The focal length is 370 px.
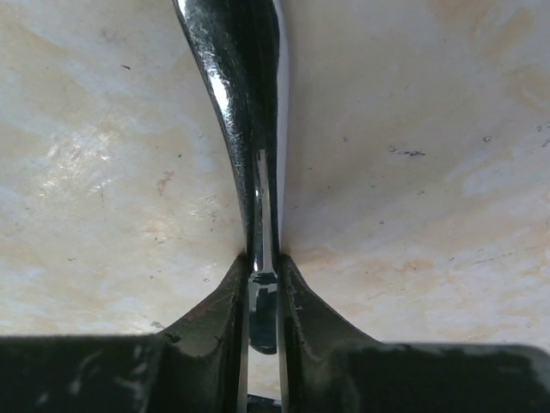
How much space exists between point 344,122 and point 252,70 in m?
0.028

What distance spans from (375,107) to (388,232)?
0.195 ft

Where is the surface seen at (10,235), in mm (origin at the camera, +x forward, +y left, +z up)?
(124, 89, -10)

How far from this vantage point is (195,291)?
0.547 feet

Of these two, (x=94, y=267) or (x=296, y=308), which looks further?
(x=94, y=267)

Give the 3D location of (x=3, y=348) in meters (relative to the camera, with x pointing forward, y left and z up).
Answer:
(0.032, 0.024, -0.012)

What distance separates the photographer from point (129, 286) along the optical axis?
15.9 cm

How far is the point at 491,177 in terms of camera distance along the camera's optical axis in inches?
4.55

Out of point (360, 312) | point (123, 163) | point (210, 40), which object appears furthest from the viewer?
point (360, 312)

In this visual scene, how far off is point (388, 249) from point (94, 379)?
131 millimetres

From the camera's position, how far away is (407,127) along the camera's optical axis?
0.097 metres

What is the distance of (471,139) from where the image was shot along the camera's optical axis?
102 millimetres

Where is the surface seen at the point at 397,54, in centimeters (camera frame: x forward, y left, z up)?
(8.0, -2.7, 3.3)

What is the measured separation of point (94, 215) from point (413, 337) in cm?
21.1

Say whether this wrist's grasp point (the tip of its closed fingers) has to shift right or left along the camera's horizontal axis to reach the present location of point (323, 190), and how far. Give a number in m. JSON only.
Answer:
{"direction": "right", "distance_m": 0.019}

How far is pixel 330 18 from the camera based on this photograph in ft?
0.240

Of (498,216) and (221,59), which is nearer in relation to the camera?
(221,59)

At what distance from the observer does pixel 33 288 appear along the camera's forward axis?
0.155 metres

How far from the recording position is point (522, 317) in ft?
0.736

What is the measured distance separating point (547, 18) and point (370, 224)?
76 mm

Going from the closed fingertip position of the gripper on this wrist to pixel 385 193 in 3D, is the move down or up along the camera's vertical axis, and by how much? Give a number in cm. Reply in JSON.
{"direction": "up", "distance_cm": 2.6}

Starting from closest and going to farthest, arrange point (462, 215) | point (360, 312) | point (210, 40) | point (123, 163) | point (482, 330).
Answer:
point (210, 40), point (123, 163), point (462, 215), point (360, 312), point (482, 330)

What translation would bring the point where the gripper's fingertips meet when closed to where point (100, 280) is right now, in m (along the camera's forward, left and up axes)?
(0.004, 0.069, -0.009)

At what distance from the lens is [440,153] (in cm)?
10.5

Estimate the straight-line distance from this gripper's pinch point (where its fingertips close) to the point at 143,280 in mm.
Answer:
53

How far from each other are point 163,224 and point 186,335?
0.059 m

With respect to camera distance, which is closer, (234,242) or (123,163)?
(123,163)
